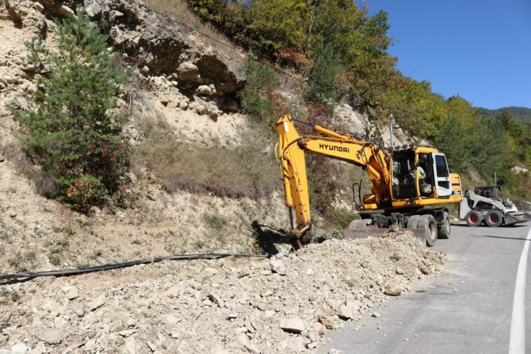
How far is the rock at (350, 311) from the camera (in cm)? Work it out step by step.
Edge pixels: (338, 309), (359, 309)
Real span ≈ 30.6 cm
Apparent span = 359 − 338 = 21 px
Focal length ≈ 400 px
Depth = focal length × real span / apparent span = 400 × 30.6 / 21 = 582.9 cm
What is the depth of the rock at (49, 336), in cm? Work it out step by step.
Edge pixels: (35, 335), (63, 335)
Real span ≈ 31.8 cm
Apparent span = 63 − 35 = 28 px
Depth = focal length × real span / apparent span = 400 × 31.8 / 28 = 454.3 cm
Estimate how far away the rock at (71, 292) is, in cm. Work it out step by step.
Edge pixels: (62, 290), (78, 290)
Real span ≈ 25.5 cm
Apparent span = 78 − 62 = 16 px
Depth = focal length × real span / apparent span = 400 × 25.5 / 16 = 637.5 cm
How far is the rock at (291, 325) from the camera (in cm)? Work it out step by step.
Edge pixels: (279, 325), (304, 325)
Real span ≈ 33.5 cm
Apparent span = 304 − 279 = 25 px
Depth = focal length × real span / apparent span = 400 × 33.5 / 25 = 536.0 cm
